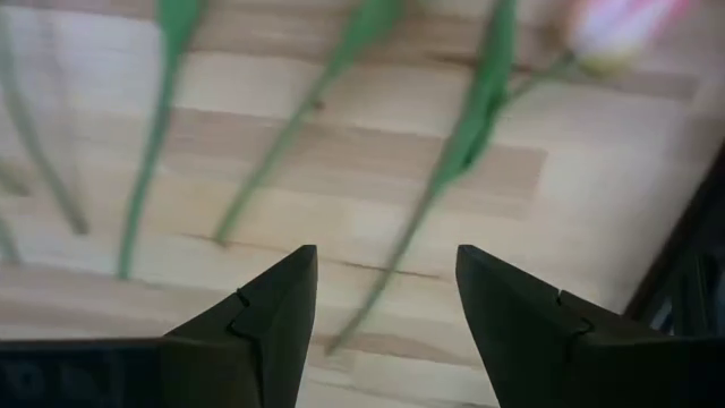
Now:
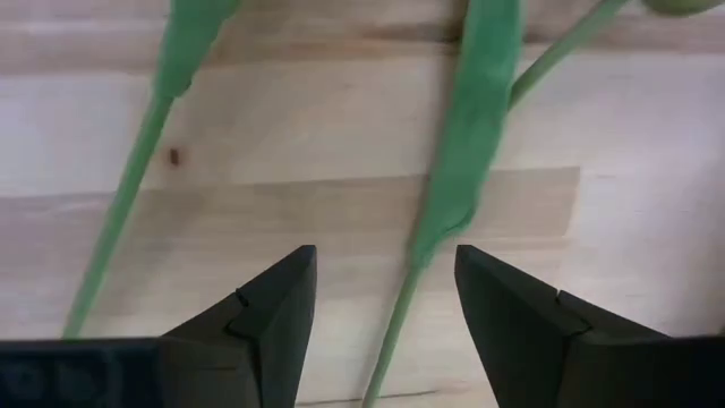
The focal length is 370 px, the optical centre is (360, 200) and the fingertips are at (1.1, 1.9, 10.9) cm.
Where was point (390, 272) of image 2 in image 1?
[416, 192]
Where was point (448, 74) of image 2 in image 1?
[472, 84]
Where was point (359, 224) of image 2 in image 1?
[403, 159]
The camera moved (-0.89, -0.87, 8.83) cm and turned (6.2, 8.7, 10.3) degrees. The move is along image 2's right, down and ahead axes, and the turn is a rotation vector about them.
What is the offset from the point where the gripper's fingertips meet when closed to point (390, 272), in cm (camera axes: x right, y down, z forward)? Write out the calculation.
Match in image 1: (416, 192)
Lens distortion: small
With the camera's turn undone = (416, 192) rotated by (-6.2, -8.7, -10.3) degrees = (361, 227)
Disparity in y = 227 − 272 = -45 px
Pixels from centre = 227 − 200 = 27 px
Depth = (focal length × move down − pixels from centre × move ahead) / disparity = (370 × (-0.87) − 27 × 8.83) / (-45) = (-321.9 − 238.41) / (-45) = -560.31 / (-45) = 12.5 cm
Right of the camera = (x − centre x) × depth / focal length = (390 − 360) × 12.5 / 370 = 1.0 cm
Down from the camera = (y − centre y) × depth / focal length = (272 − 200) × 12.5 / 370 = 2.4 cm
Offset = (right, down, depth) − fingertips = (1.0, 2.4, 12.5) − (1.1, 1.9, 10.9) = (-0.1, 0.5, 1.6) cm
Would the fingertips close on that exact spot? maybe
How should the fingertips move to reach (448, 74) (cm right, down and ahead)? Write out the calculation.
Match in image 1: (472, 84)
Lens distortion: small
With the camera's turn undone = (472, 84) rotated by (-6.2, -8.7, -10.3) degrees = (393, 117)
Disparity in x = 393 − 448 = -55 px
Pixels from centre = 393 − 360 = 33 px
Depth = (focal length × move right − pixels from centre × move ahead) / disparity = (370 × (-0.89) − 33 × 8.83) / (-55) = (-329.3 − 291.39) / (-55) = -620.69 / (-55) = 11.3 cm
Right of the camera = (x − centre x) × depth / focal length = (448 − 360) × 11.3 / 370 = 2.7 cm
Down from the camera = (y − centre y) × depth / focal length = (74 − 200) × 11.3 / 370 = -3.8 cm
Offset = (right, down, depth) − fingertips = (2.7, -3.8, 11.3) − (1.1, 1.9, 10.9) = (1.6, -5.7, 0.4) cm
Would the fingertips close on that exact spot? no
